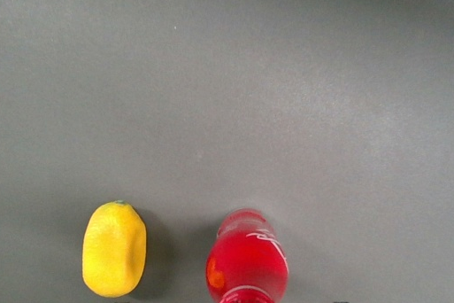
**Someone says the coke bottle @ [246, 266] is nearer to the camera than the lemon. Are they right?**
Yes.

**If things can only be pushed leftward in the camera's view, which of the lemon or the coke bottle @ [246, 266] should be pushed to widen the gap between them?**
The lemon.

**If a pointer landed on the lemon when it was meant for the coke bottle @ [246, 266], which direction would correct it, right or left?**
Right.

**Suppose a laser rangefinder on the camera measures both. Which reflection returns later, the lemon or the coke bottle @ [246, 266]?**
The lemon.

